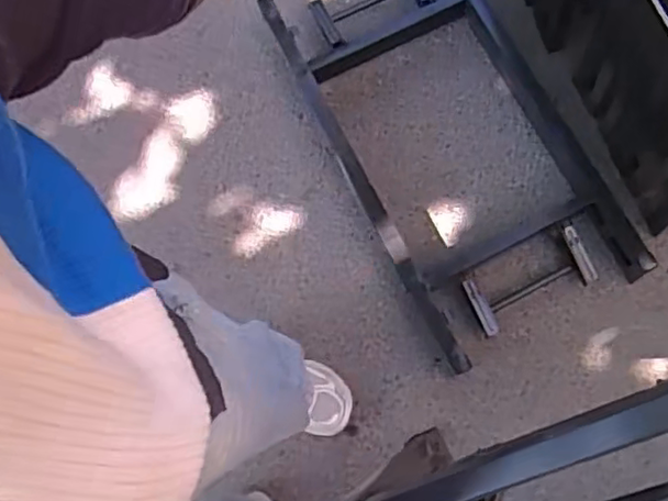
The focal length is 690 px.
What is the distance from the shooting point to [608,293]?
1259 mm

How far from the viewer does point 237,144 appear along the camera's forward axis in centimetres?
145.3

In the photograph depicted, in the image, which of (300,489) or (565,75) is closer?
(300,489)

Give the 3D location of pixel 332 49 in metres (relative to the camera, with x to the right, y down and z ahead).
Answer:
(-0.001, -0.416, 1.414)

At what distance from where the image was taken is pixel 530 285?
4.178 ft

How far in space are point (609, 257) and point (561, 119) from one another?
31.0 cm

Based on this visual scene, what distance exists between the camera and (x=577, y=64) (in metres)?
1.365

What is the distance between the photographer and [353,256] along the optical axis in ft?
4.476

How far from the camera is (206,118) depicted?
1.485m

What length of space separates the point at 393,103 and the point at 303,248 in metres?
0.363

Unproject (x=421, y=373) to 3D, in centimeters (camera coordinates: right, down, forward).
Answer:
(16.6, 22.8, 128.6)

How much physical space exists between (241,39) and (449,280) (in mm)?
698

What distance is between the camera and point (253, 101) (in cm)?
146.2

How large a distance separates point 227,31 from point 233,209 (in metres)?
0.400

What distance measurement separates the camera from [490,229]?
1.339 metres

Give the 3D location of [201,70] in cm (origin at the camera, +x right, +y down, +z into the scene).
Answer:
(-27.7, -38.6, 150.1)

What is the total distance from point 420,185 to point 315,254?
252mm

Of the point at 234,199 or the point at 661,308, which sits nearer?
the point at 661,308

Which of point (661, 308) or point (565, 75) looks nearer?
point (661, 308)

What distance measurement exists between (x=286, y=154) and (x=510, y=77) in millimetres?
501

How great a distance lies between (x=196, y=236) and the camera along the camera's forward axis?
1.419 m
